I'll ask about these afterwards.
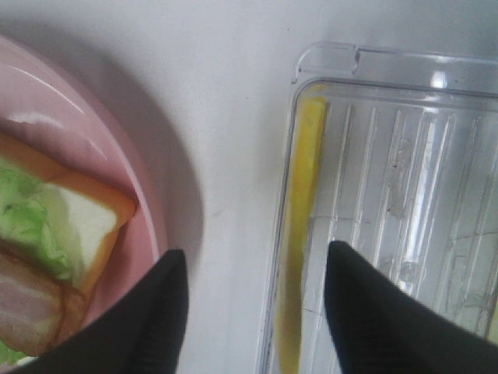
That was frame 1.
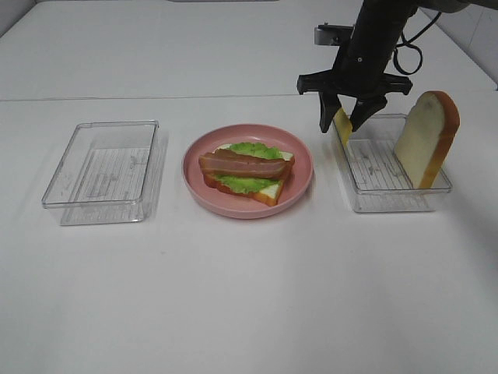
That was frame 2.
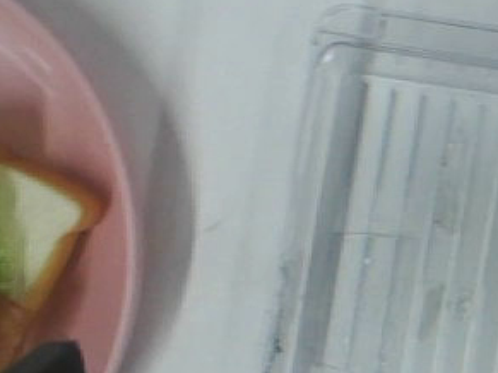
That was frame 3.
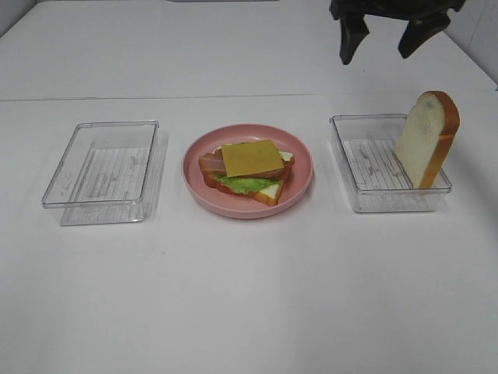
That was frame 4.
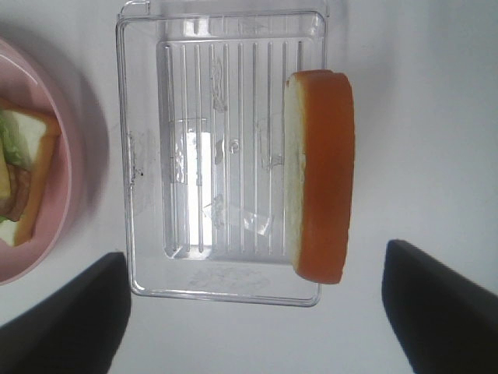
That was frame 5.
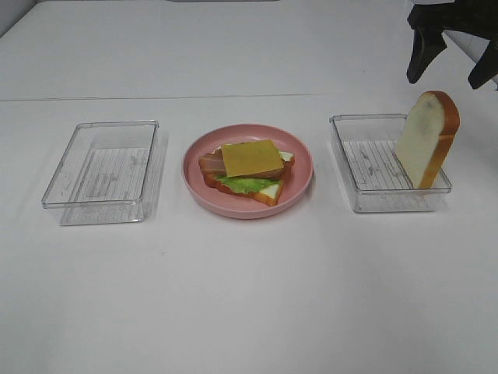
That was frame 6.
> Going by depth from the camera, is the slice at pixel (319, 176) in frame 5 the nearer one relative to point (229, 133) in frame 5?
Yes.
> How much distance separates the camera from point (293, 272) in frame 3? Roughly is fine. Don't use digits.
Thirty-two centimetres.
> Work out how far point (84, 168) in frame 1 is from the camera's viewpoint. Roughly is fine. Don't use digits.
Nineteen centimetres.
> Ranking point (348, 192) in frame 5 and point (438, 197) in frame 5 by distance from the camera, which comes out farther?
Point (438, 197) in frame 5.
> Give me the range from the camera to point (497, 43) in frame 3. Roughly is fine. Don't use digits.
Thirty centimetres.
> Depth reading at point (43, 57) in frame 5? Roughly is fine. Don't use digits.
Thirty-one centimetres.
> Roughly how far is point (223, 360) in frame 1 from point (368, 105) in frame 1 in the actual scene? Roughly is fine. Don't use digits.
Fifteen centimetres.
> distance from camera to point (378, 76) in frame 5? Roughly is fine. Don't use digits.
Twenty-eight centimetres.
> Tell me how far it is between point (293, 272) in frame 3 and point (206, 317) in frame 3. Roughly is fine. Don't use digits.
Four centimetres.
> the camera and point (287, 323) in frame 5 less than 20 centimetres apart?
No.
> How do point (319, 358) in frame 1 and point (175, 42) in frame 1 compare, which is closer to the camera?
Point (175, 42) in frame 1.
